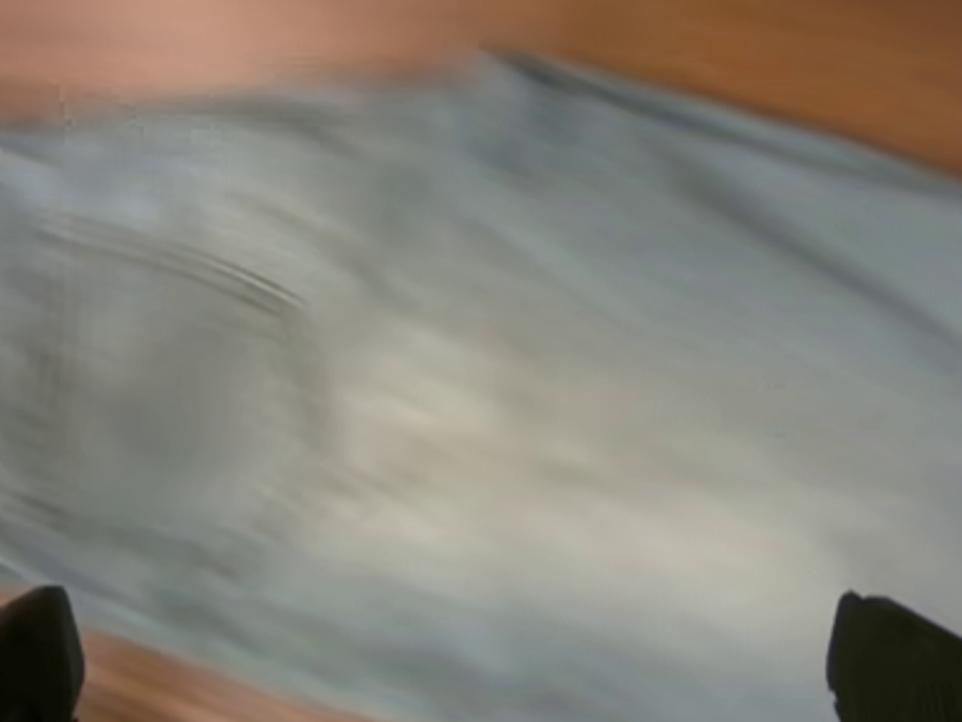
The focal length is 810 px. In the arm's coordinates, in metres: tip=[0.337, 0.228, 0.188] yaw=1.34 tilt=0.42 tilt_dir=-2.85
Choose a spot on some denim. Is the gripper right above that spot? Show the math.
Denim: pixel (459, 378)
Where the gripper would land: (595, 393)
Offset right in the picture ≈ -0.050 m
Offset up in the picture ≈ 0.005 m
Picture right, in the arm's axes = (cos(yaw), sin(yaw)) = (cos(1.34), sin(1.34)) = (0.229, 0.973)
Picture up, in the arm's axes = (-sin(yaw), cos(yaw)) = (-0.973, 0.229)
Move = offset right · picture right + offset up · picture up = -0.050 · (0.229, 0.973) + 0.005 · (-0.973, 0.229) = (-0.016, -0.048) m
New position = tip + move = (0.337, 0.228) + (-0.016, -0.048) = (0.321, 0.180) m
Distance to move = √((-0.016)² + (-0.048)²) = 0.051 m
Lined up (within 0.02 m)? 0.051 ≥ 0.02, so no
